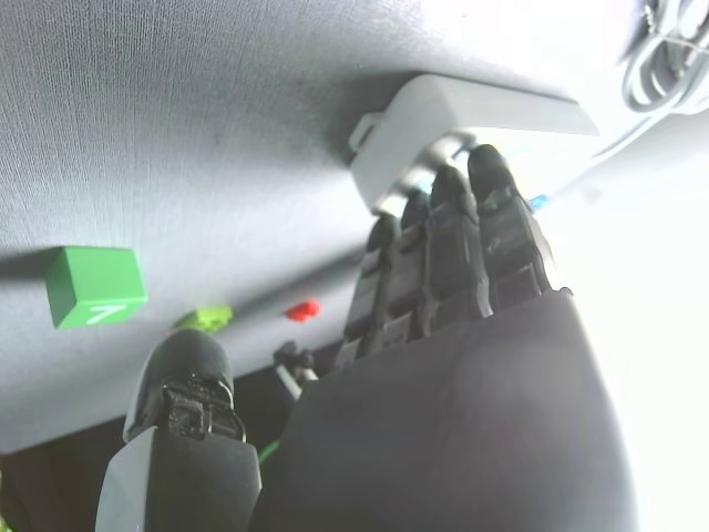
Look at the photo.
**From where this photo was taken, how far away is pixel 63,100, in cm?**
I'd say 11.4 cm.

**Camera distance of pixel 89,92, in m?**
Roughly 0.116 m.

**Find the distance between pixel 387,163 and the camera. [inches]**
It's about 7.6 in away.

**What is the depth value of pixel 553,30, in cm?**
It's 19.0 cm away.

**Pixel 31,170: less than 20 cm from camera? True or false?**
true

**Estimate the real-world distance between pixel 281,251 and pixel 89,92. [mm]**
They're about 195 mm apart.

